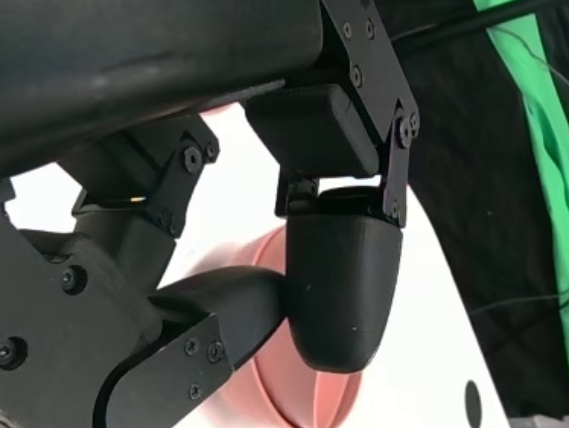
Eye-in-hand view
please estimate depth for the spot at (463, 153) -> 34.7 inches, roughly.
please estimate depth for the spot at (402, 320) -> 21.8 inches, roughly.
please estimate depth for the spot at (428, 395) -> 22.4 inches, roughly.
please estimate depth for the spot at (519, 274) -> 36.9 inches, roughly.
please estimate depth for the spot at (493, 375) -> 41.5 inches, roughly.
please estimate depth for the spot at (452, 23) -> 30.3 inches, roughly.
